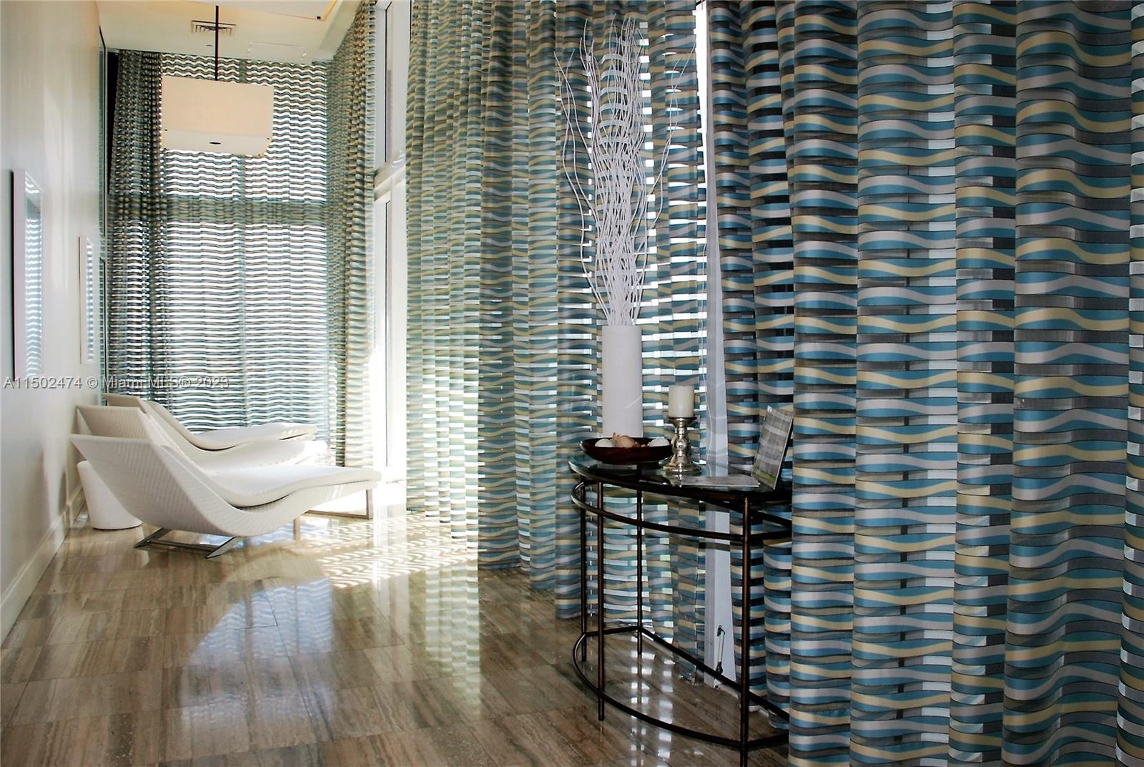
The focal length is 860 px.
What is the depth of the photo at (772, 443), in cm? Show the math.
Opposite edges: (782, 407), (763, 484)
Physical span ≈ 24.1 cm
Span in pixels = √((782 − 763)² + (484 − 407)²) = 79 px
Distance = focal length × physical span ÷ span in pixels = 860 × 24.1 ÷ 79 = 262.4 cm
